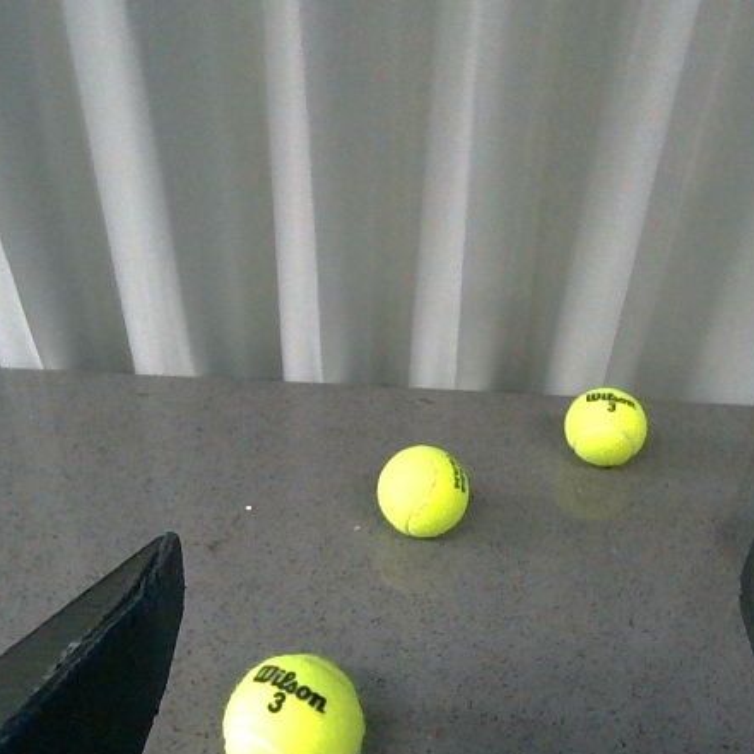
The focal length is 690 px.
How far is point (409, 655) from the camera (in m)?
0.417
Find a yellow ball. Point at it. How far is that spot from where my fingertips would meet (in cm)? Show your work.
Where the fingertips would meet: pixel (453, 564), depth ~ 10.2 cm
Yellow ball: pixel (294, 718), depth ~ 31.3 cm
Ahead = object depth - fingertip depth = 31.3 - 10.2 = 21.1 cm
Right of the fingertips ~ -5.4 cm
Down from the fingertips ~ 11.6 cm
Distance = sqrt(ahead**2 + right**2 + down**2) = sqrt(21.1**2 + (-5.4)**2 + 11.6**2) = 24.7 cm
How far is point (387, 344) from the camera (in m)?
0.712
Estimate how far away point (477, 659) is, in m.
0.417
